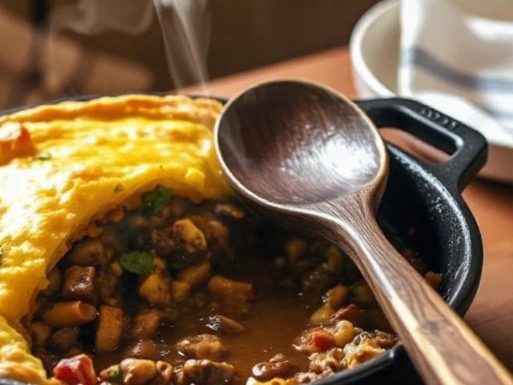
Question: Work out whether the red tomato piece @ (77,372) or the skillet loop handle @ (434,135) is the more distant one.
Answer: Probably the skillet loop handle.

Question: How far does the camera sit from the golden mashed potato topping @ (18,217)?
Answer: Estimated at 64 centimetres.

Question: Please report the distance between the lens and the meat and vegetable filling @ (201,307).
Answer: Its depth is about 66 centimetres.

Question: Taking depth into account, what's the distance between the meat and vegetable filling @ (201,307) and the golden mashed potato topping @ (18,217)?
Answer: ~10 centimetres

